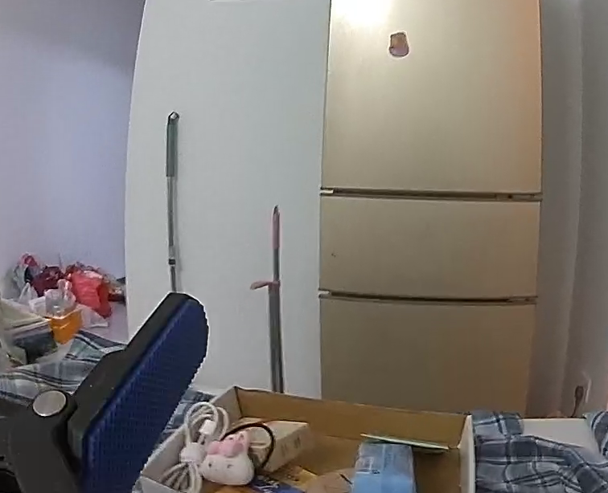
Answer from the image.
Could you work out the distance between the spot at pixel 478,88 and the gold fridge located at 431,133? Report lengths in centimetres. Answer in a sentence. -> The spot at pixel 478,88 and the gold fridge located at 431,133 sit about 15.3 cm from each other.
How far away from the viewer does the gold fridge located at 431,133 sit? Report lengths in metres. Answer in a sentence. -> From the lens, the gold fridge located at 431,133 is about 1.086 m away.
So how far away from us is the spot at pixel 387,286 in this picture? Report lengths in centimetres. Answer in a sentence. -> The spot at pixel 387,286 has a depth from the camera of 116.1 cm.
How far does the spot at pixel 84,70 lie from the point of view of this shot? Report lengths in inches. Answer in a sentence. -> The camera sees the spot at pixel 84,70 at a depth of 121.7 in.
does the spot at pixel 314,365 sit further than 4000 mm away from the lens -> No.
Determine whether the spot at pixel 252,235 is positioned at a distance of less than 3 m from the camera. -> Yes.
